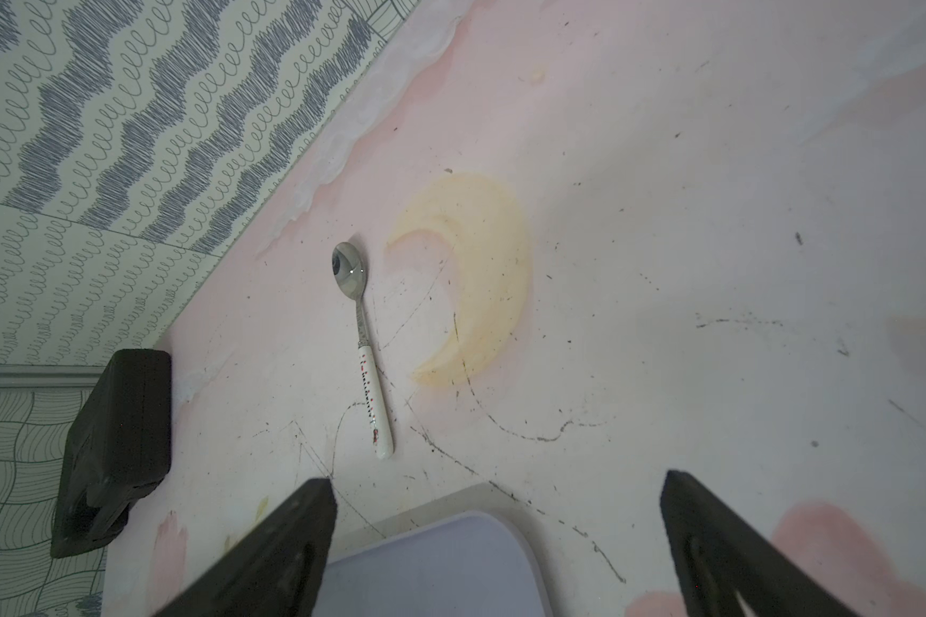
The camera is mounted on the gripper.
the spoon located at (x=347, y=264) L/R of the fingertips	Left.
the spoon forward separation from the fingertips along the gripper's axis	23cm.
